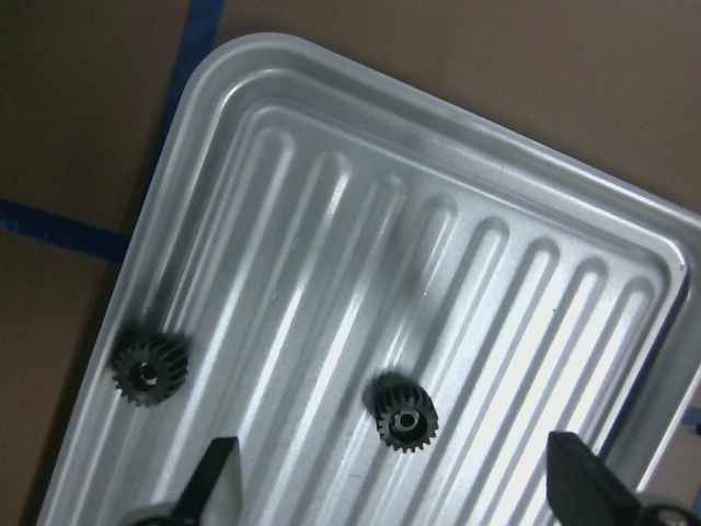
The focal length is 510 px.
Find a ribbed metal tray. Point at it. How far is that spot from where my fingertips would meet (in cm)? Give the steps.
Where the fingertips would meet: pixel (390, 446), depth ≈ 16.0 cm
Ribbed metal tray: pixel (342, 229), depth ≈ 17.4 cm
Forward = object depth - fingertip depth = 17.4 - 16.0 = 1.4 cm
Right of the fingertips ≈ -1.5 cm
Down from the fingertips ≈ -6.9 cm
Straight-line distance = √(forward² + right² + down²) = √(1.4² + (-1.5)² + (-6.9)²) = 7.2 cm
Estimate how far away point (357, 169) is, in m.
0.171
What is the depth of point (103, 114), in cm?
16.3
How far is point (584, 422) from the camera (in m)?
0.194
